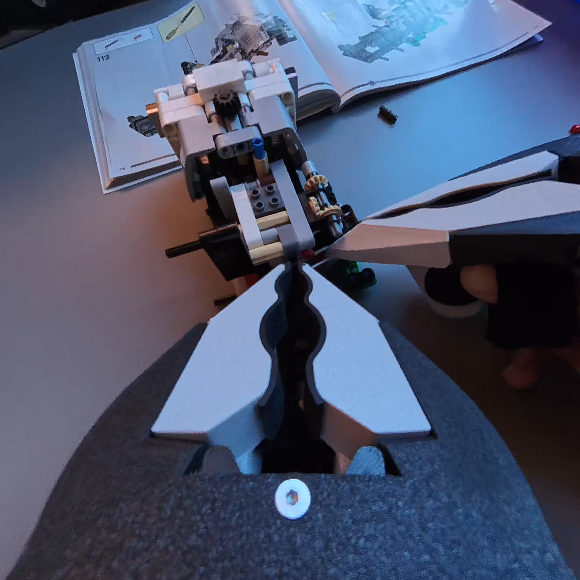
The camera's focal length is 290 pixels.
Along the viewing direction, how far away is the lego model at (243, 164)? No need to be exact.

approx. 15 centimeters

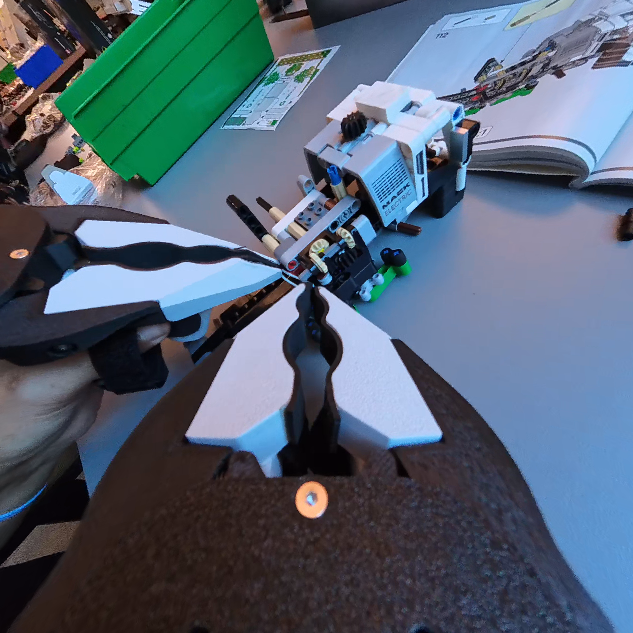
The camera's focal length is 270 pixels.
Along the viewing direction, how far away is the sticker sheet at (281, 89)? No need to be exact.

approx. 35 centimeters

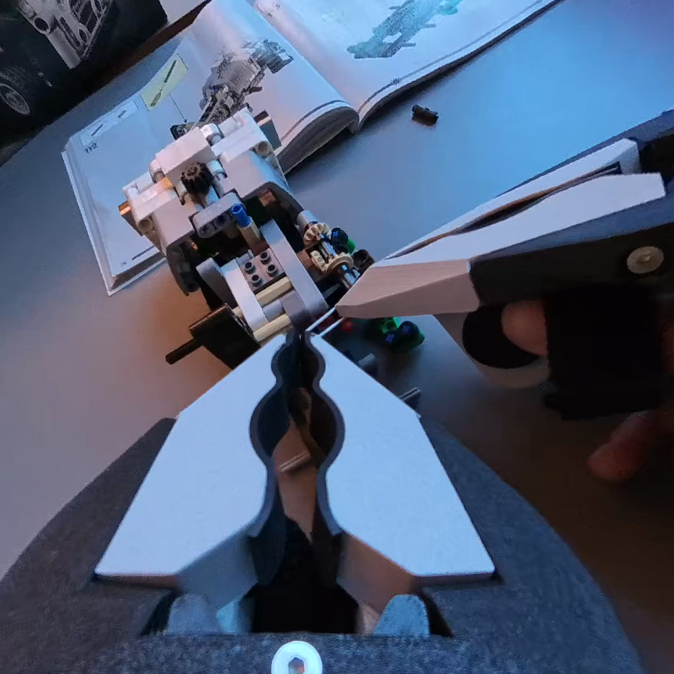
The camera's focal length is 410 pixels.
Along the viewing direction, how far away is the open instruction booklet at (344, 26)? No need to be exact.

approx. 31 centimeters

